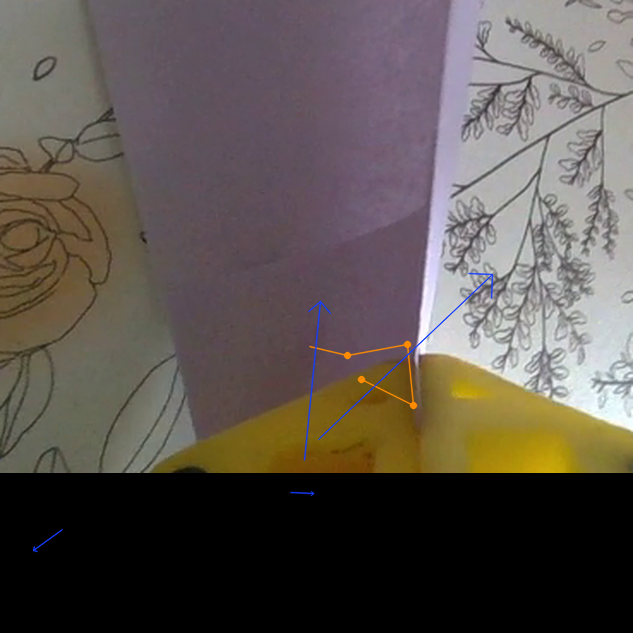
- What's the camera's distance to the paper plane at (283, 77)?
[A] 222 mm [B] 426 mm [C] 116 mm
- [C] 116 mm
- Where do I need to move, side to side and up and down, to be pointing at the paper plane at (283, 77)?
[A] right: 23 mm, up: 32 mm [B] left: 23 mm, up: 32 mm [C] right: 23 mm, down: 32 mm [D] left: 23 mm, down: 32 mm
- [B] left: 23 mm, up: 32 mm
